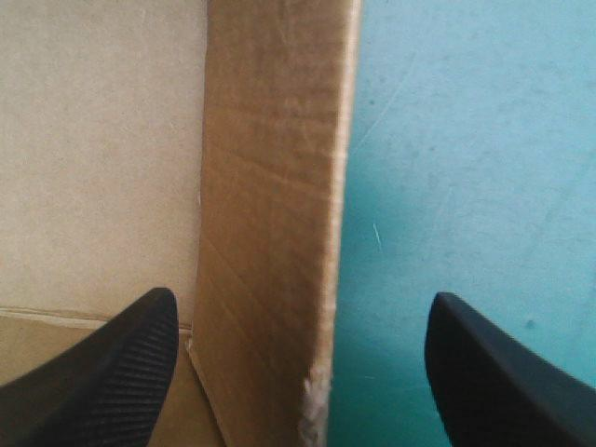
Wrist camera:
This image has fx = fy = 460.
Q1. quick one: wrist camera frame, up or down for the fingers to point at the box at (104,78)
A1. up

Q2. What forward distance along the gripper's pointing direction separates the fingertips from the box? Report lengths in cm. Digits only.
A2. 9.2

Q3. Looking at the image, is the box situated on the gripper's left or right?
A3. left

